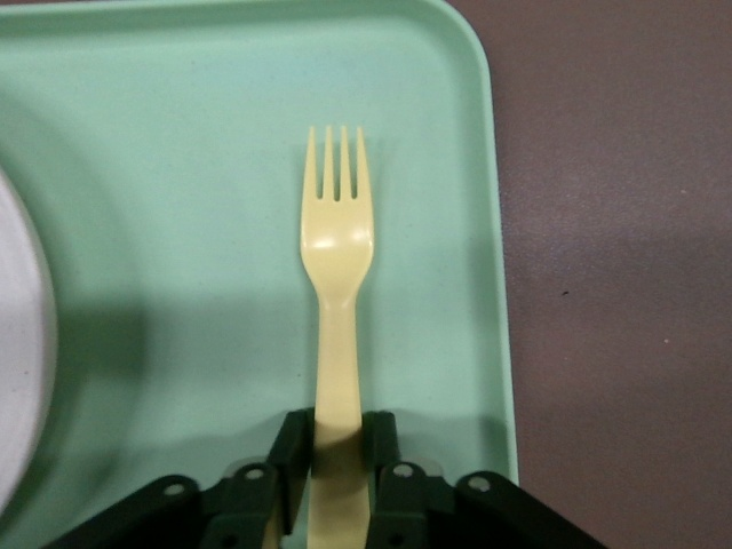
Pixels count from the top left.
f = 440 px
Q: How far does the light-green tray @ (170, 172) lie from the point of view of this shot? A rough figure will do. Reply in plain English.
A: The z-distance from the camera to the light-green tray @ (170, 172) is 15 cm.
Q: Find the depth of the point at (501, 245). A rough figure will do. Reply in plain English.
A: The point at (501, 245) lies at roughly 15 cm from the camera.
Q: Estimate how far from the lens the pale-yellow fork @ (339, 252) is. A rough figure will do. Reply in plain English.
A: The camera is separated from the pale-yellow fork @ (339, 252) by 15 cm.
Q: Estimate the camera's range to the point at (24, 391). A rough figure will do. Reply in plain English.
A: The image puts the point at (24, 391) at a depth of 14 cm.
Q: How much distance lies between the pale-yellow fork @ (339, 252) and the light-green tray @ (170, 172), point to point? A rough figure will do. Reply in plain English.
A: The segment joining the pale-yellow fork @ (339, 252) and the light-green tray @ (170, 172) has a length of 7 cm.
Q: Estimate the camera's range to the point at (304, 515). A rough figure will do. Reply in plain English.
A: The camera is separated from the point at (304, 515) by 15 cm.
